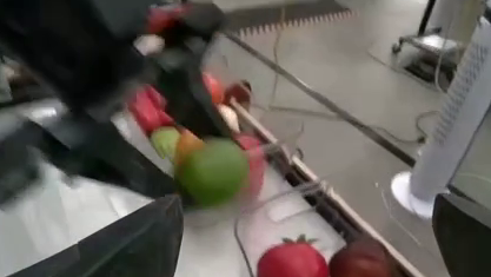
> Suppose you drive the end effector forward by 8.9 centimetres. Would you still come up short of the red tomato? Write 1 for yes and 0 for no.
1
